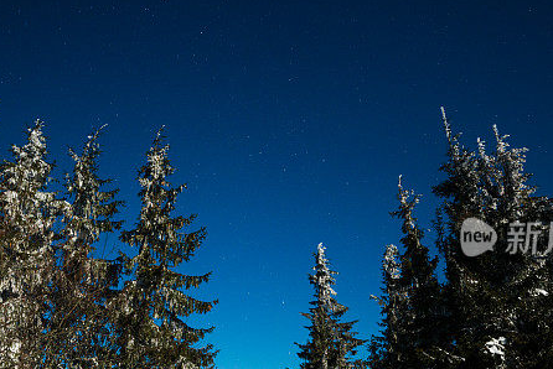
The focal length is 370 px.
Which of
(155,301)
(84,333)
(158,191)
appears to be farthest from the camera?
(158,191)

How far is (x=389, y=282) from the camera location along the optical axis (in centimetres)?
2484

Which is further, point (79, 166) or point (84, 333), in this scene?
point (79, 166)

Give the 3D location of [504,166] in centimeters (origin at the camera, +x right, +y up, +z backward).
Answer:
(920, 49, -1670)

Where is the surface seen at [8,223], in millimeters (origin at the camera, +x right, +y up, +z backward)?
(-7437, -1122, -9512)

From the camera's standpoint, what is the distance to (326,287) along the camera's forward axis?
24196 mm

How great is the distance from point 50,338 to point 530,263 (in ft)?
48.3

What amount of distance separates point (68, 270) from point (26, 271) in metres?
1.18

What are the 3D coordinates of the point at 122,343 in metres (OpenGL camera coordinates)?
(-4.75, -4.92, -10.38)

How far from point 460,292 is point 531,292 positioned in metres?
2.22

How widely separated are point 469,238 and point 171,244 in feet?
34.6

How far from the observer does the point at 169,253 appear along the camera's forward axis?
12.8 m

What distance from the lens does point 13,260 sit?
9012mm

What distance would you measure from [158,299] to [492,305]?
10.8 m

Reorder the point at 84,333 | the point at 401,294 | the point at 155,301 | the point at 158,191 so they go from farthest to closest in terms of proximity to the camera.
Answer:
the point at 401,294 > the point at 158,191 > the point at 155,301 > the point at 84,333

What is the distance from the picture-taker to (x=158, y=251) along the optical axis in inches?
503

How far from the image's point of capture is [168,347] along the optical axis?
35.0 feet

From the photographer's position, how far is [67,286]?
9320 millimetres

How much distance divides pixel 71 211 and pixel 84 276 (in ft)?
10.5

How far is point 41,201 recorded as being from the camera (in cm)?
1148

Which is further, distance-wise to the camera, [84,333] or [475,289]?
[475,289]

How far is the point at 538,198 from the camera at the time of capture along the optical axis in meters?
15.3

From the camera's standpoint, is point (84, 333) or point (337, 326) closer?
point (84, 333)
